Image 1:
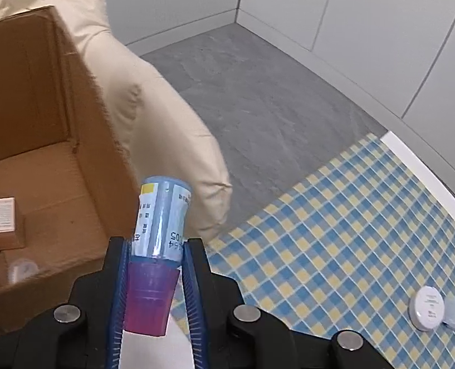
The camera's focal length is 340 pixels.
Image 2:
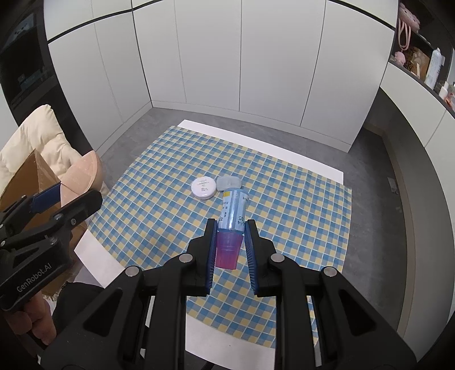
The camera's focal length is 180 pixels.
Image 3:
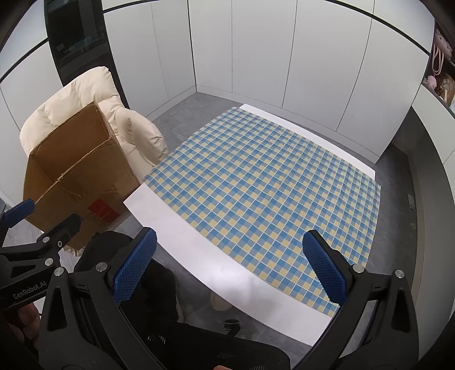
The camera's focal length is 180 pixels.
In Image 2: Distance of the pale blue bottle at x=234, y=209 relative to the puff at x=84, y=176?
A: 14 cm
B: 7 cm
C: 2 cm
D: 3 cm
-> A: 14 cm
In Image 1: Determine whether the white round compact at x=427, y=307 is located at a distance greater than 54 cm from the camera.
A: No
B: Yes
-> A: No
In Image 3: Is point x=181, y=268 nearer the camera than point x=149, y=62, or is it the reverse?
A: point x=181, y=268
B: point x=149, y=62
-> A: point x=181, y=268
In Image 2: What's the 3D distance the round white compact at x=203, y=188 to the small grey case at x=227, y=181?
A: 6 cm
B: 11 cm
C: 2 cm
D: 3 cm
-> A: 6 cm
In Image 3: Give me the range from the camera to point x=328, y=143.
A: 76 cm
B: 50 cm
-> B: 50 cm
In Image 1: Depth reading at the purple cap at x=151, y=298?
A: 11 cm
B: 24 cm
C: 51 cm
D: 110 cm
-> A: 11 cm
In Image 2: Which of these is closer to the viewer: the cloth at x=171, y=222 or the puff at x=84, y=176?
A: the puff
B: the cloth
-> A: the puff
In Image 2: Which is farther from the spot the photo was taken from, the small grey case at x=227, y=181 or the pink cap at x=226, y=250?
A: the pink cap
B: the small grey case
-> B: the small grey case
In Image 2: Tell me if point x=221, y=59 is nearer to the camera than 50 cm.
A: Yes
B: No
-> B: No
